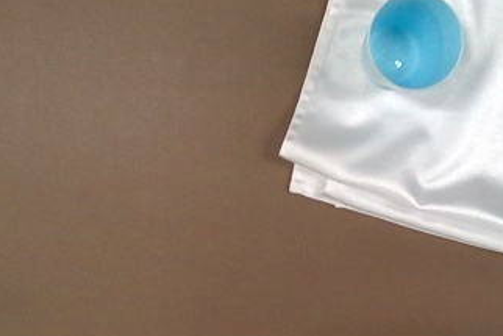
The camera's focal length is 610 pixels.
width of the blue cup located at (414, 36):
7.6 centimeters
